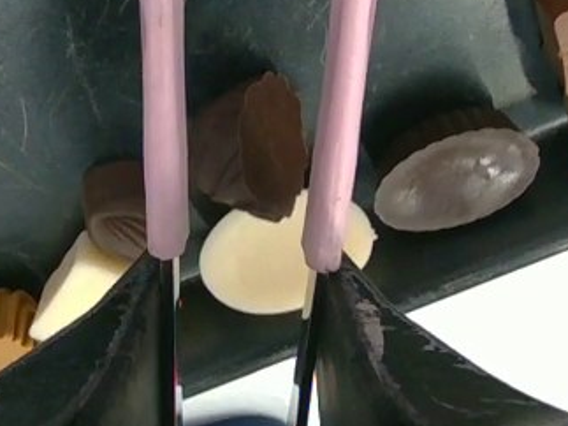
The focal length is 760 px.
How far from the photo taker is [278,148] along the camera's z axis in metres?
0.156

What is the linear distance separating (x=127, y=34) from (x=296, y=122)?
40 mm

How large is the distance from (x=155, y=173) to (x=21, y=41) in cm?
5.3

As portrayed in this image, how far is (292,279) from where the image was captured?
6.96 inches

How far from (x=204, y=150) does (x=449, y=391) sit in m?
0.085

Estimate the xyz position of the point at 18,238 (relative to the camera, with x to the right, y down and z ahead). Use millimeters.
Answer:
(-64, 6, 180)

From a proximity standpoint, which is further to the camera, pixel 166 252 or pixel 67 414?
pixel 166 252

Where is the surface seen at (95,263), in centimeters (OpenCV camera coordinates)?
(-4.2, 1.1, 16.9)

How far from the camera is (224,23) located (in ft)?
0.502

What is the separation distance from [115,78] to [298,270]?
0.060m

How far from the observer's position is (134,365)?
89mm

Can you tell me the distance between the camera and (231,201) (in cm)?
15.4

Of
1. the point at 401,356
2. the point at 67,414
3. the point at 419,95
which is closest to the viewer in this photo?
the point at 67,414

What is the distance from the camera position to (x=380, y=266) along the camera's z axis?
18.2 centimetres

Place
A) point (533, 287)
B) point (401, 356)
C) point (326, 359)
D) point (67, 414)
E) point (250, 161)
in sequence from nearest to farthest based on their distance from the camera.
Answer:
point (67, 414)
point (401, 356)
point (326, 359)
point (250, 161)
point (533, 287)

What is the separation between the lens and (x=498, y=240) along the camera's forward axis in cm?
17.7

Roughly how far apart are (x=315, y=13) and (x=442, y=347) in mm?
84

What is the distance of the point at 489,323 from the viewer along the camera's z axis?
229 millimetres

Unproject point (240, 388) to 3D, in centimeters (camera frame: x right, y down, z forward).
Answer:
(-1.3, 5.1, 22.9)

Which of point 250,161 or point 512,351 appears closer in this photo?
point 250,161

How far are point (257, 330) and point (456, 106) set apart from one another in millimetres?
71

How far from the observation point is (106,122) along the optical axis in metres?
0.163

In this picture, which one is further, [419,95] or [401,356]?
[419,95]
